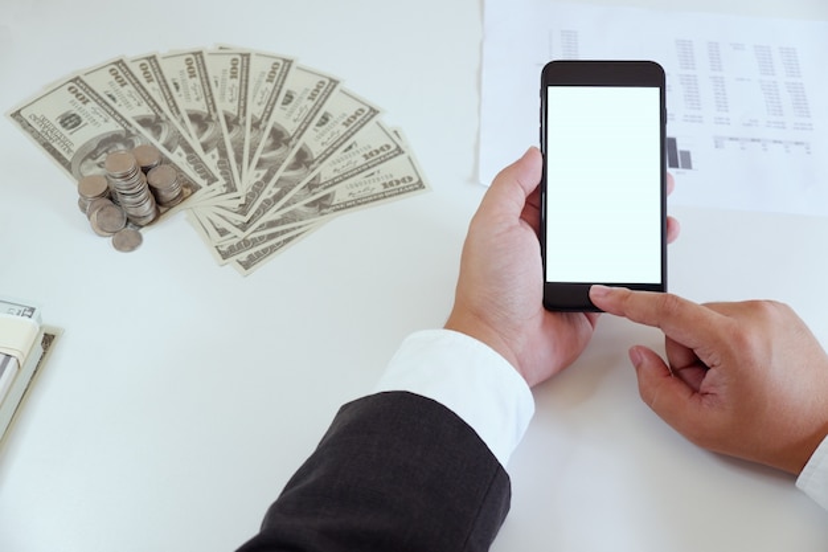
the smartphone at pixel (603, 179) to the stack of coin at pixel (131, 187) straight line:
0.28 m
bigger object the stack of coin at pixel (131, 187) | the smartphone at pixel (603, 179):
the smartphone
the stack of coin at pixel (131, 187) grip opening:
0.02 m
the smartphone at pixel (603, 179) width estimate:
0.07 m
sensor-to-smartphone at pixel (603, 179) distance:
0.71 m
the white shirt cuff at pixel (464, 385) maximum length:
0.08 m
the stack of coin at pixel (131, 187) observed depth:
0.74 m
